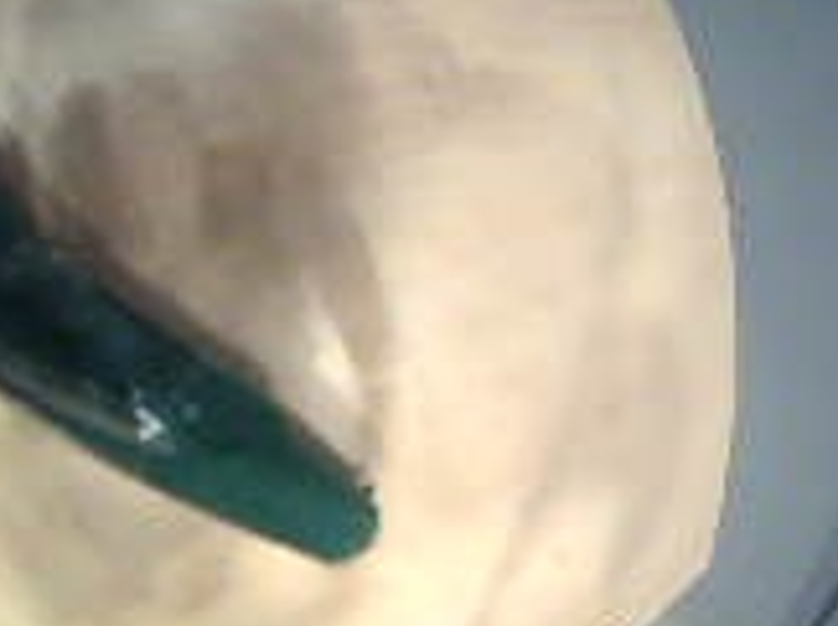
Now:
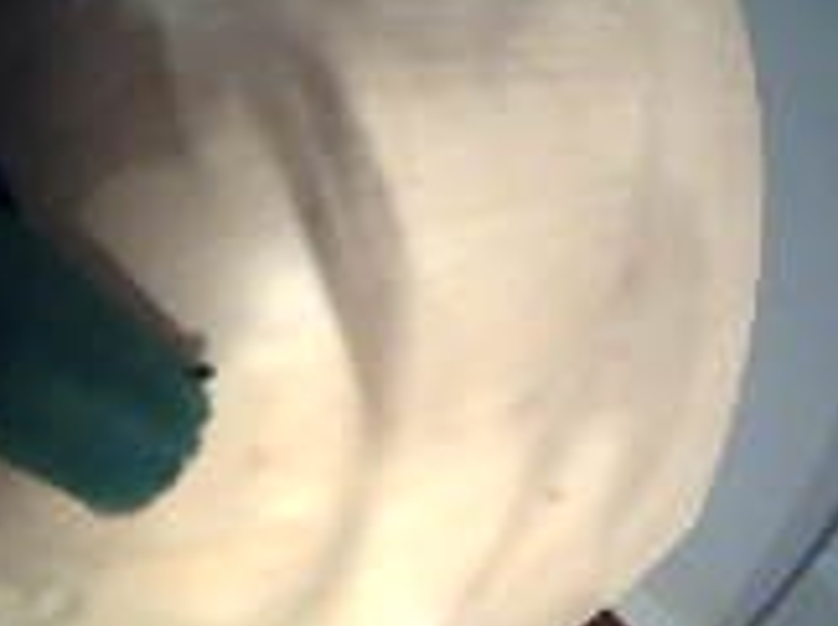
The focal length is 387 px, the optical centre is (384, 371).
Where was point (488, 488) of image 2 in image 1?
[512, 550]
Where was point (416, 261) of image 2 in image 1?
[464, 426]
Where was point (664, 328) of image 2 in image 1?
[643, 429]
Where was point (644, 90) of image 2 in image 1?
[621, 271]
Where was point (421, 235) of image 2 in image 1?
[467, 411]
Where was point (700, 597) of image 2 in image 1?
out of view
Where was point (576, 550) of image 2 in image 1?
[586, 593]
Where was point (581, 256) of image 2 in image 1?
[571, 400]
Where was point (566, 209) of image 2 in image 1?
[559, 375]
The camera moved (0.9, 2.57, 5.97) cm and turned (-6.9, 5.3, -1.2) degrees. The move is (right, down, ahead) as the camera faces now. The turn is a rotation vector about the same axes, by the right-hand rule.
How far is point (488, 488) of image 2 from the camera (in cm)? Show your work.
Same point in image 1: (512, 550)
Lens distortion: too large to triangulate
Depth ≈ 11.3 cm
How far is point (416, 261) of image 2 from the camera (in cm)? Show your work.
Same point in image 1: (464, 426)
Lens distortion: small
Corrected for the turn = (464, 426) rotated by (6.9, -5.3, 1.2) degrees = (426, 380)
Shift in y = 380 - 261 = 119 px
Pixels from centre = 380 - 371 = 9 px
Depth = (focal length · move down - pixels from centre · move ahead) / shift = (387 · 2.57 - 9 · 5.97) / 119 = (994.59 - 53.73) / 119 = 940.86 / 119 = 7.9 cm
